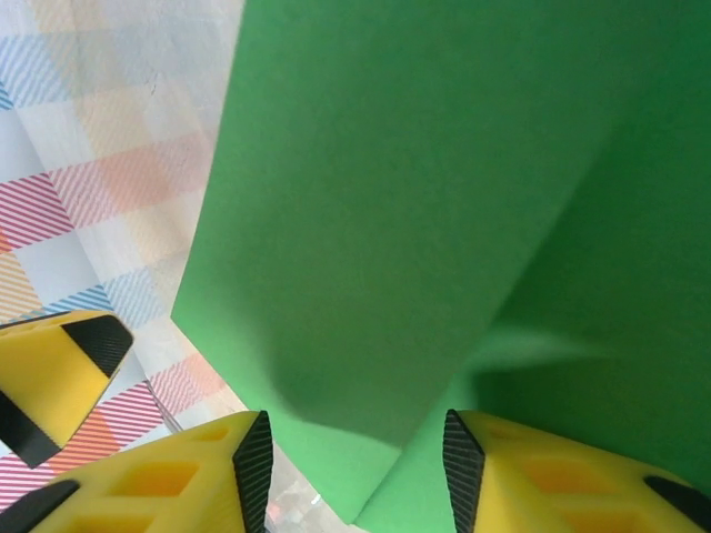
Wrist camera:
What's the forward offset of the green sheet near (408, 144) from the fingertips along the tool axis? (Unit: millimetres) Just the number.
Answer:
8
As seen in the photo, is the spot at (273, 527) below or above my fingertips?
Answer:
below
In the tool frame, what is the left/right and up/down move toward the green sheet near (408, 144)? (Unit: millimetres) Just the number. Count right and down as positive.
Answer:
(8, -58)
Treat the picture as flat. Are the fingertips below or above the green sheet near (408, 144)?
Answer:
below
